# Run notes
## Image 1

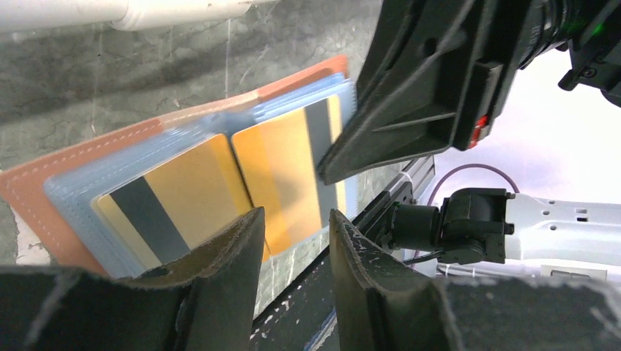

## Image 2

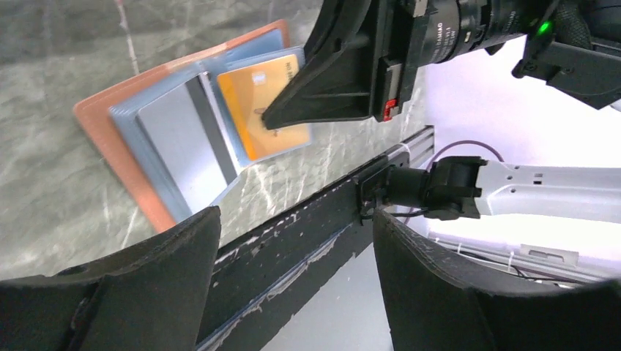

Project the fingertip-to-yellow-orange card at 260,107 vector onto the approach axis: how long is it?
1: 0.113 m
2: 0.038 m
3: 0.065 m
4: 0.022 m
1
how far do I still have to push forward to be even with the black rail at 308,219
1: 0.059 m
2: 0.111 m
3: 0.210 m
2
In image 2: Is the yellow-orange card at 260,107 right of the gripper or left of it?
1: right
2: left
2
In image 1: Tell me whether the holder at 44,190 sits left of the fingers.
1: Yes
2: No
1
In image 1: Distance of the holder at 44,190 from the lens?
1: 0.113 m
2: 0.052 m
1
